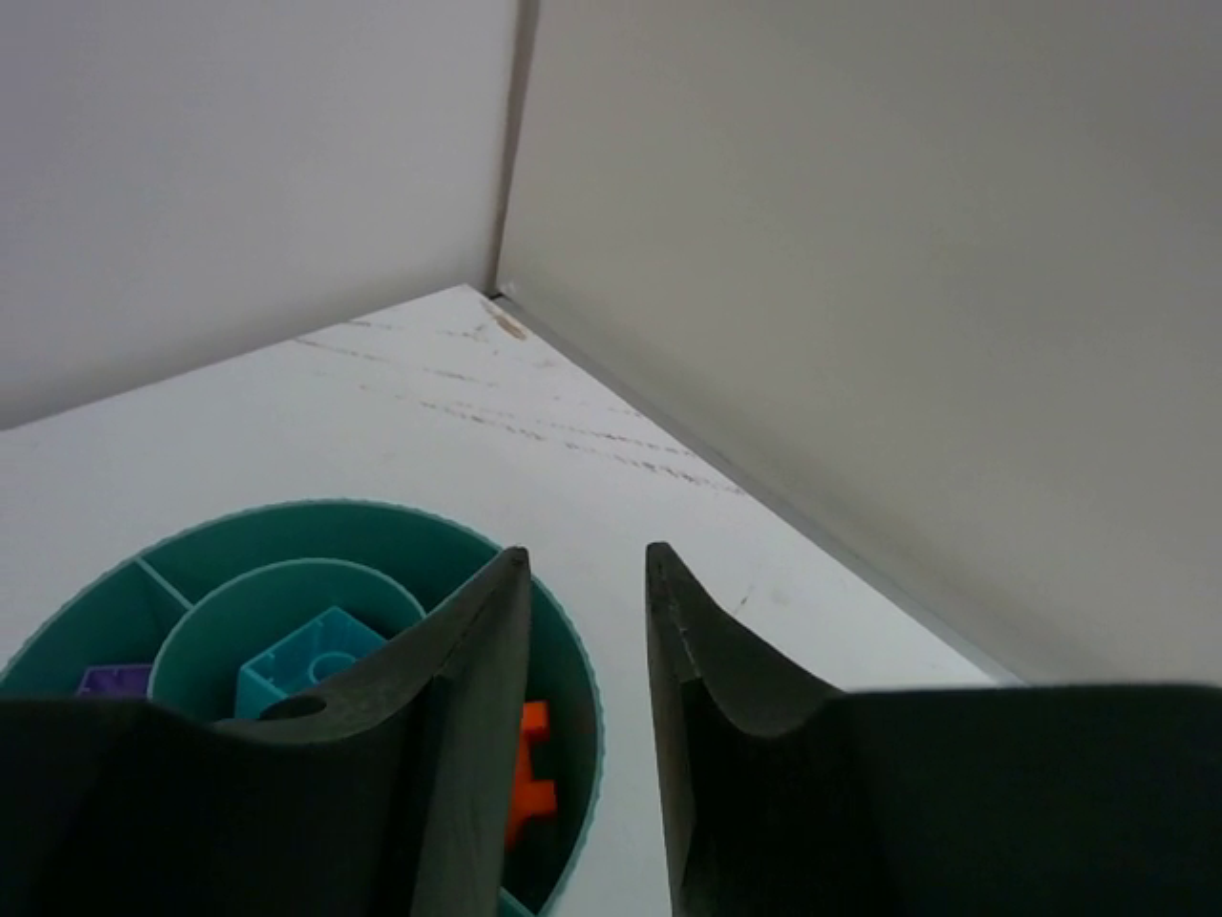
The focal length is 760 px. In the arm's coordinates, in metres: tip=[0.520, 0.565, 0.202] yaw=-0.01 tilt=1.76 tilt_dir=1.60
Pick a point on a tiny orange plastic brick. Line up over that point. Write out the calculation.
Tiny orange plastic brick: pixel (531, 801)
Spot straight below the gripper: (499, 891)
Offset right in the picture ≈ 0.003 m
Offset up in the picture ≈ 0.002 m
Picture right, in the arm's axes = (cos(yaw), sin(yaw)) = (cos(-0.01), sin(-0.01)) = (1.000, -0.010)
Picture up, in the arm's axes = (-sin(yaw), cos(yaw)) = (0.010, 1.000)
Move = offset right · picture right + offset up · picture up = 0.003 · (1.000, -0.010) + 0.002 · (0.010, 1.000) = (0.003, 0.002) m
Goal = tip + move = (0.520, 0.565) + (0.003, 0.002) = (0.523, 0.567) m
Length of the move = √(0.003² + 0.002²) = 0.004 m
Lined up before the move (within 0.02 m)? 0.004 < 0.02, so yes
